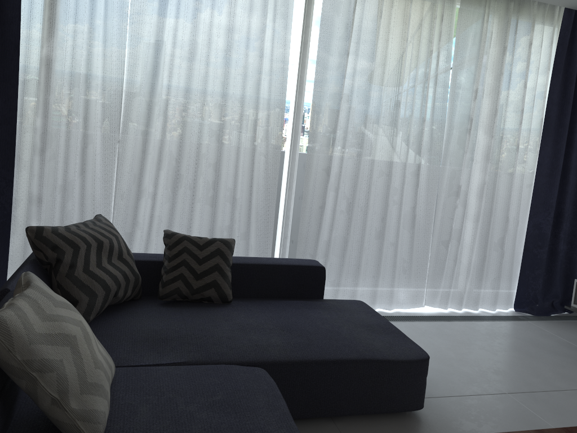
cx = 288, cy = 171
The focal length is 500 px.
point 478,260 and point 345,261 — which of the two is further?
point 478,260

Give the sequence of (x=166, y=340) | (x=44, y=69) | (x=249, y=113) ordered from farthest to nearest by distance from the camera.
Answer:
(x=249, y=113) → (x=44, y=69) → (x=166, y=340)

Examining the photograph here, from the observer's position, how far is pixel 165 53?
3356mm

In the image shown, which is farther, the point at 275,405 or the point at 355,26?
the point at 355,26

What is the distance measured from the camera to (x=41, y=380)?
1339mm

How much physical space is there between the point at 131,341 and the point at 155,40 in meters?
1.95

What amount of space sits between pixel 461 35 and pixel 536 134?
1.08 metres

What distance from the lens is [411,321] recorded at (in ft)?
12.2

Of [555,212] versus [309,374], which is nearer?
[309,374]

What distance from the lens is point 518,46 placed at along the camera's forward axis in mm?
4059

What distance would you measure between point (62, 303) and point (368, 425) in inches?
57.5

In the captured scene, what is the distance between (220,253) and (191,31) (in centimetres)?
151

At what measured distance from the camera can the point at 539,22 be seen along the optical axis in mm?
4073

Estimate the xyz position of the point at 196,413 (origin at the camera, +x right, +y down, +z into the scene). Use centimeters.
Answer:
(-30, 79, 162)

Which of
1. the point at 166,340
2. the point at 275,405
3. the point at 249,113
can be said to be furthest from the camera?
the point at 249,113

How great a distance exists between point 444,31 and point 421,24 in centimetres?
23

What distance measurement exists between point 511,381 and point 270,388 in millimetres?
1700

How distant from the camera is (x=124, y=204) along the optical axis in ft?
11.0

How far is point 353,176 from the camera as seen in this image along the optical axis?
3696 mm

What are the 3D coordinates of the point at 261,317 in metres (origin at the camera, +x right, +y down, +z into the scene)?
(-0.14, 0.74, 2.53)

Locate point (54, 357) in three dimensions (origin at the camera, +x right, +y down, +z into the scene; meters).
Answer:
(-0.65, 0.51, 1.38)

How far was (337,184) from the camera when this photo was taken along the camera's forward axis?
145 inches

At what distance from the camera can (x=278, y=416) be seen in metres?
1.70
